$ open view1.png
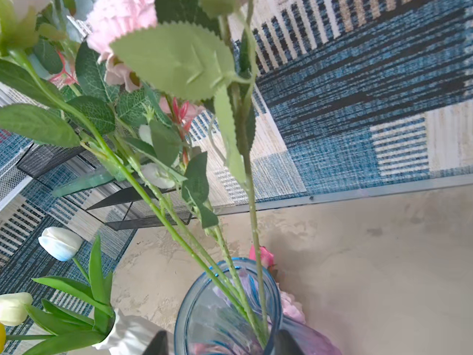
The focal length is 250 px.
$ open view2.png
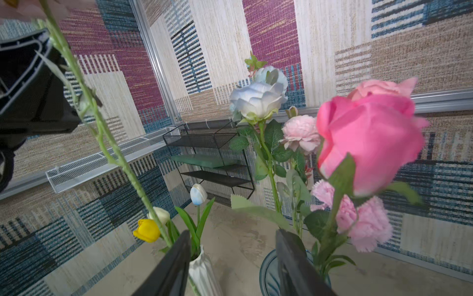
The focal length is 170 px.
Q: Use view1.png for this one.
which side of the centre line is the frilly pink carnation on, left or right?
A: left
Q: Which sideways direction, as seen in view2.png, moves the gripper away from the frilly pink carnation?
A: left
